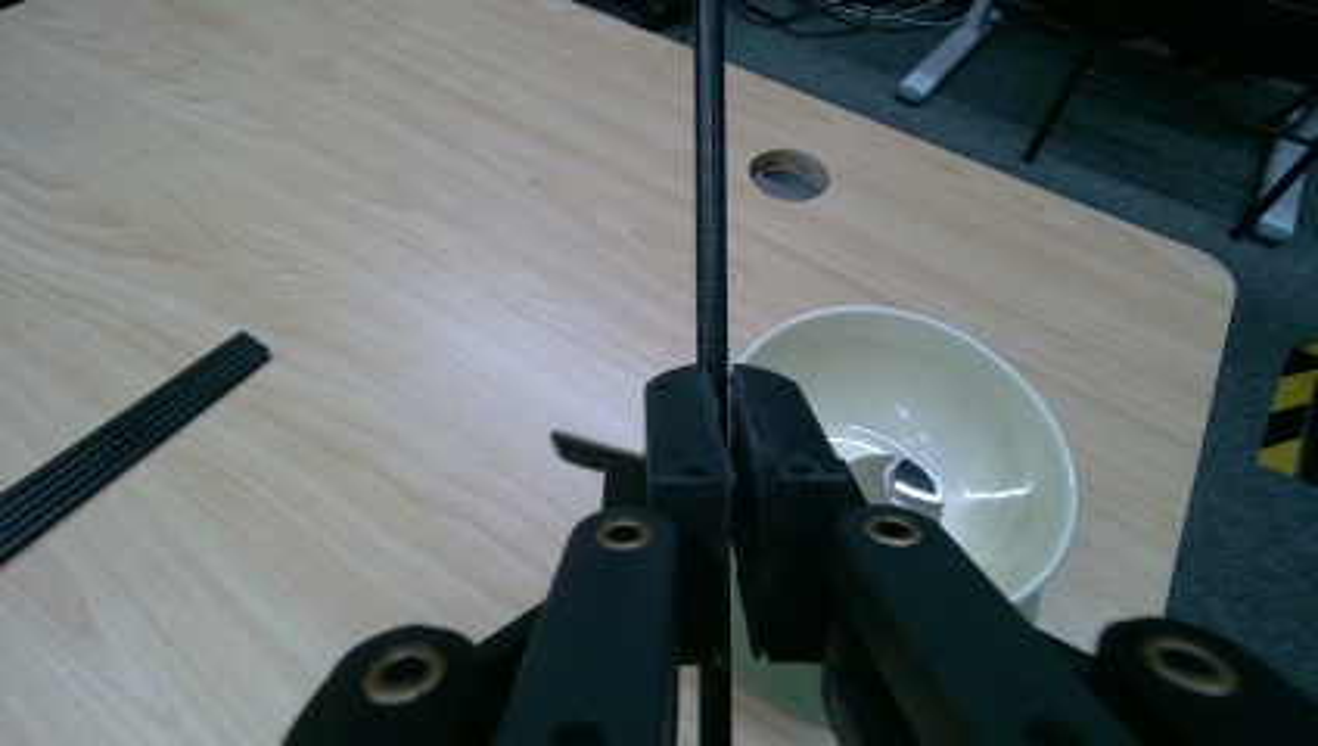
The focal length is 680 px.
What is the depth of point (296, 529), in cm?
27.5
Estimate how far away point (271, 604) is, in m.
0.26
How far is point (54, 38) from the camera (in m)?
0.47
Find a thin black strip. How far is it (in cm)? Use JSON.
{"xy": [76, 474], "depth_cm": 28.2}
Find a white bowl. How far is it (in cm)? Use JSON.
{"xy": [918, 396], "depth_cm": 27.3}
